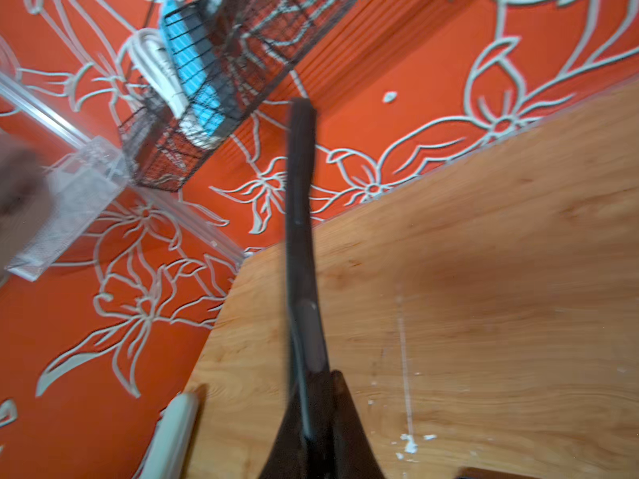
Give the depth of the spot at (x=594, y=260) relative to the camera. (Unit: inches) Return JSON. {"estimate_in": 9.3}
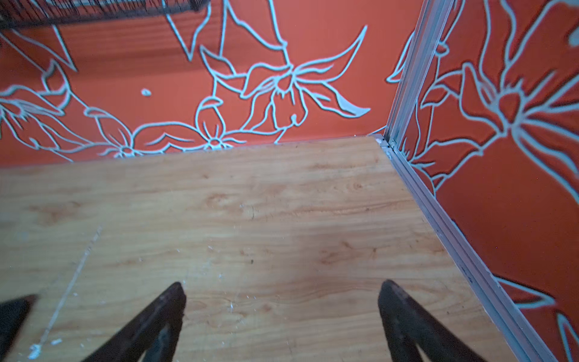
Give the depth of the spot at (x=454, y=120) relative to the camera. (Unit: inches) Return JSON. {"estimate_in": 13.4}
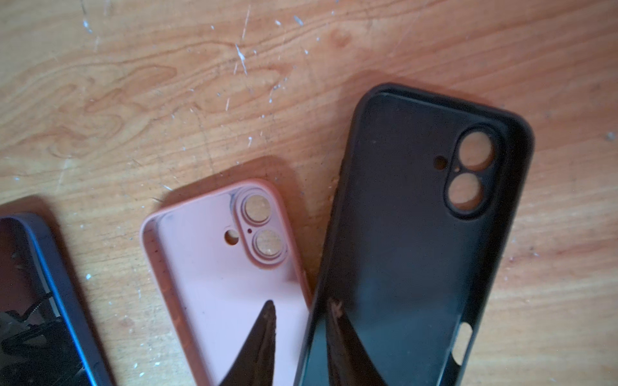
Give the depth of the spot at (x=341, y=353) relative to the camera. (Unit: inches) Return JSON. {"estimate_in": 2.9}
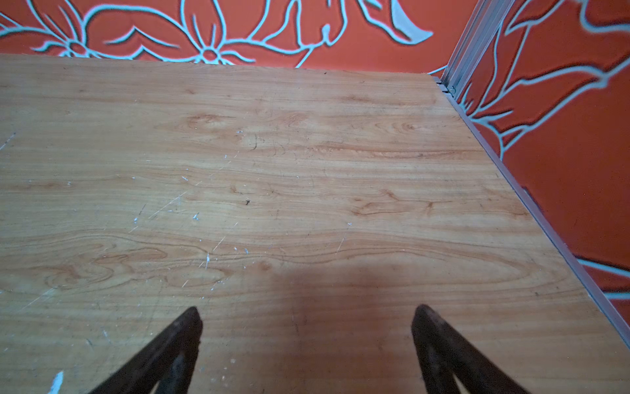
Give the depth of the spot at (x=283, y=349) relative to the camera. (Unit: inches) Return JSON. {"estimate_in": 5.7}
